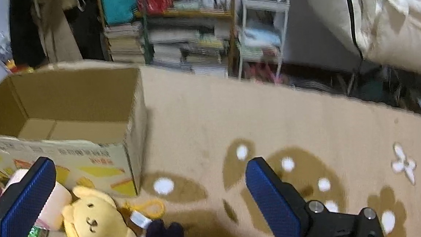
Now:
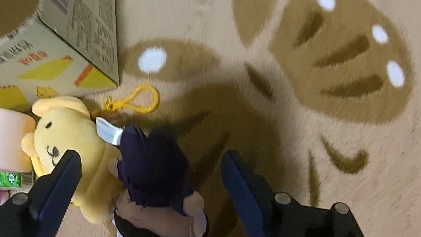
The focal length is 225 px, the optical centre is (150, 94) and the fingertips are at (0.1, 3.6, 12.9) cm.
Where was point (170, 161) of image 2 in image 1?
out of view
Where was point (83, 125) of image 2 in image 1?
[116, 213]
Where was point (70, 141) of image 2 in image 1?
[108, 220]
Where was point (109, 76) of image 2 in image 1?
[136, 189]
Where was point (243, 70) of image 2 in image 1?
[221, 203]
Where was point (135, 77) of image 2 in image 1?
[150, 194]
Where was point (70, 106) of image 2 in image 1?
[105, 199]
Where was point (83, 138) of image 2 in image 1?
[117, 221]
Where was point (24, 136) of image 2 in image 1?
[65, 206]
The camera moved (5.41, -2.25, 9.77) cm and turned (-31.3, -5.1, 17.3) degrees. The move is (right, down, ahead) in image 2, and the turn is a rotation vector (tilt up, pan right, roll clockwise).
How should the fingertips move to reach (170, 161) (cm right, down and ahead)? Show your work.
Same point in image 1: out of view, so can't triangulate
Depth ≈ 10.6 cm
Right of the camera ≈ 1.0 cm
Down from the camera ≈ 3.3 cm
From the fingertips = (right, down, depth) − fingertips = (1.0, 3.3, 10.6) − (0.1, 3.6, 12.9) = (0.9, -0.3, -2.3) cm
Between the fingers? yes
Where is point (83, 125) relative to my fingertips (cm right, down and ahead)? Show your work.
Same point in image 1: (116, 213)
Lens distortion: large, but it mostly cancels out here
Without the rotation = (116, 213) rotated by (31.3, 5.1, -17.3) degrees = (154, 83)
Parallax in x = 154 − 83 = 71 px
Pixels from centre = 154 − 150 = 4 px
Depth = (focal length × move right − pixels from centre × move ahead) / parallax = (225 × 5.41 − 4 × 9.77) / 71 = (1217.25 − 39.08) / 71 = 1178.17 / 71 = 16.6 cm
Right of the camera ≈ -5.2 cm
Down from the camera ≈ 2.4 cm
From the fingertips = (right, down, depth) − fingertips = (-5.2, 2.4, 16.6) − (0.1, 3.6, 12.9) = (-5.3, -1.2, 3.7) cm
Between the fingers? no
